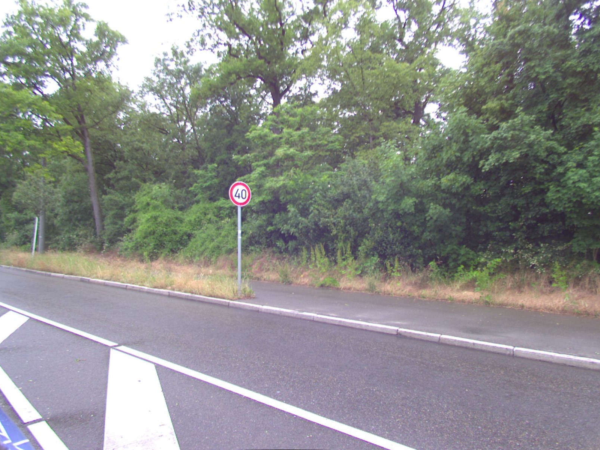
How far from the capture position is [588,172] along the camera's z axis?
8.76 meters

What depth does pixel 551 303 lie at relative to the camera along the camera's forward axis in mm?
8688

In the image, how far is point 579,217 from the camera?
920 cm

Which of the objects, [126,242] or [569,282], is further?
[126,242]

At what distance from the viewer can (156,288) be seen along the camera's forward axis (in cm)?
1032

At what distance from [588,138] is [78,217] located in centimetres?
3239

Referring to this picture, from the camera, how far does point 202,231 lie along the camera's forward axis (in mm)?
20527

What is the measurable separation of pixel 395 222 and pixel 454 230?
1.80 meters

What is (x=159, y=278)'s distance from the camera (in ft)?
35.3

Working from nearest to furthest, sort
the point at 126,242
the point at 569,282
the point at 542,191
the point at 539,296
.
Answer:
the point at 569,282, the point at 539,296, the point at 542,191, the point at 126,242

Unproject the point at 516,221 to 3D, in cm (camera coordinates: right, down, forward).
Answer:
(611, -9, 1081)

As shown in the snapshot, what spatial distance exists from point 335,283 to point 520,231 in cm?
562

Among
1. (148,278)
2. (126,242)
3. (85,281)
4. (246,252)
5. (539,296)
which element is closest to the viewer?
(539,296)

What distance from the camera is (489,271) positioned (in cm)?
1006

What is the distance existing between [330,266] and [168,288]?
5.80 m

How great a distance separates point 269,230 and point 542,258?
935cm

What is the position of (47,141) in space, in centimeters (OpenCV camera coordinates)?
(-1735, -555, 2507)

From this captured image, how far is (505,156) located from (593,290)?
3915 mm

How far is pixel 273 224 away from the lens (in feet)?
50.3

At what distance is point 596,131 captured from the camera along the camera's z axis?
31.2ft

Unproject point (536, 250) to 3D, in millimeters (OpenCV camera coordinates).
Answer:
(6674, 698, 10800)

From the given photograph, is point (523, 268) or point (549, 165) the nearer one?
point (549, 165)
